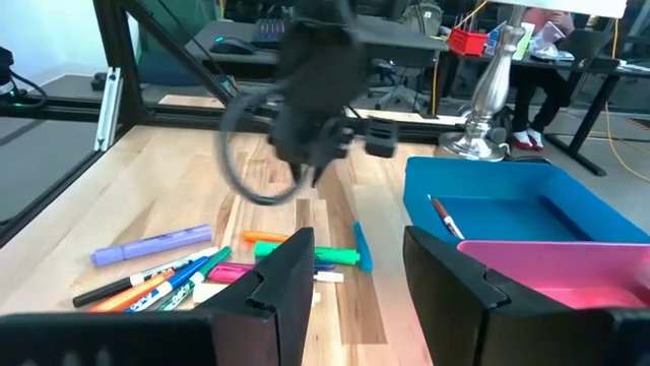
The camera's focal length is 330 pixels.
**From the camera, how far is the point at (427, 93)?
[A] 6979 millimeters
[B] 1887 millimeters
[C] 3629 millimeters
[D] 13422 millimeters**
[C]

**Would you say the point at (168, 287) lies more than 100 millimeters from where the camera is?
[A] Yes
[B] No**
[A]

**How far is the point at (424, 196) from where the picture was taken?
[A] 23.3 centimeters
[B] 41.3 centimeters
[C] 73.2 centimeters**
[B]

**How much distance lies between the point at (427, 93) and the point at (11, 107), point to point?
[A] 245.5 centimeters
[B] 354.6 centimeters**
[B]

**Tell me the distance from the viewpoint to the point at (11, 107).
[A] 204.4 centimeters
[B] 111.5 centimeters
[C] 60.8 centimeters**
[C]

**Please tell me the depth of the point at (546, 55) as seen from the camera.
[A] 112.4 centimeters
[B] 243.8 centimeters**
[B]

